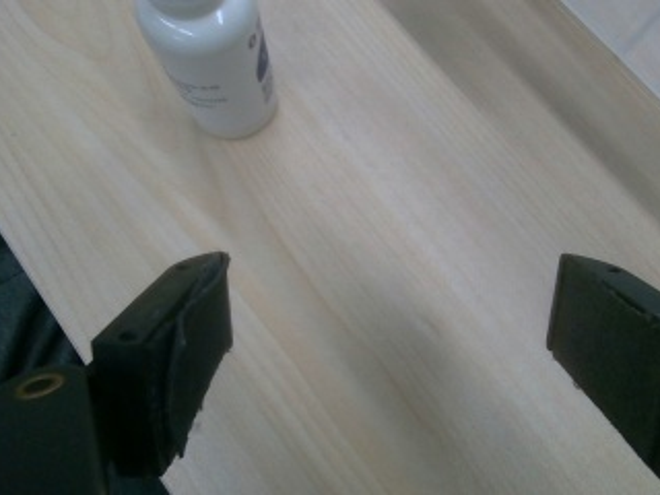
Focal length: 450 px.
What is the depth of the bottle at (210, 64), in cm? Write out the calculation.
Physical size ≈ 2.9 cm
Opposite edges: (167, 74), (268, 51)
Apparent size = √((268 - 167)² + (74 - 51)²) = 104 px
Distance from the camera = focal length × physical size / apparent size = 450 × 2.9 / 104 = 12.5 cm
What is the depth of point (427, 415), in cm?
14.5
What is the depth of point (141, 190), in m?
0.16
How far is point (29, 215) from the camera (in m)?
0.15
